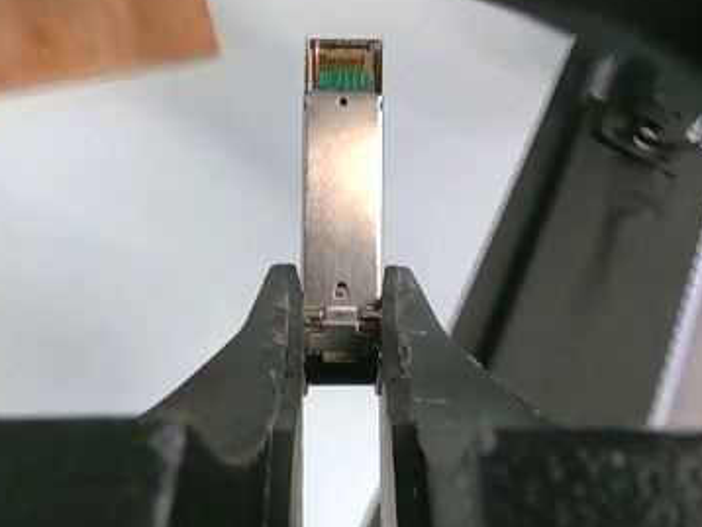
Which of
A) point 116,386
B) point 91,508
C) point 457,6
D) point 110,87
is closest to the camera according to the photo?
point 91,508

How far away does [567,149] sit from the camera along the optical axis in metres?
0.549

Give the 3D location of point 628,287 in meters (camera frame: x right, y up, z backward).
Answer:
(0.193, -0.016, -0.534)

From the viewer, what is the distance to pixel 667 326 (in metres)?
0.534

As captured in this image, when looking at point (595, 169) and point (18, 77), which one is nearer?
point (18, 77)

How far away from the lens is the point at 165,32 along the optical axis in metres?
0.487

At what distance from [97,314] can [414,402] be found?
15.61 inches

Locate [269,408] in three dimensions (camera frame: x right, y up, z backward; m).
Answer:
(-0.009, -0.015, -0.084)

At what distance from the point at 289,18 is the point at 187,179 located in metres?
0.137

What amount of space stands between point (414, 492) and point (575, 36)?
188 mm

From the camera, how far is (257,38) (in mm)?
511

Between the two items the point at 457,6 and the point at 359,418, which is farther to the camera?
the point at 457,6

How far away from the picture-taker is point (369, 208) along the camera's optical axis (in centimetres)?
13.6

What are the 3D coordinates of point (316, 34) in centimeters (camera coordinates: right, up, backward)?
(-2.4, 16.0, -52.2)

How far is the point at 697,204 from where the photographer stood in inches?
22.12

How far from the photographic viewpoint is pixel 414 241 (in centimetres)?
50.7

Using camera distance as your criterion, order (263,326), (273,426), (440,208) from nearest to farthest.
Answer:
(273,426)
(263,326)
(440,208)

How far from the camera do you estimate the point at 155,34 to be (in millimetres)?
485

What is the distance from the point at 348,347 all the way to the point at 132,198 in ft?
1.205

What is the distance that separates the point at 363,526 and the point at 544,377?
0.149 metres

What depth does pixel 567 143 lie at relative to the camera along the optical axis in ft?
1.803

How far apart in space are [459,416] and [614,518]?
0.158 ft

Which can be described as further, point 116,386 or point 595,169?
point 595,169
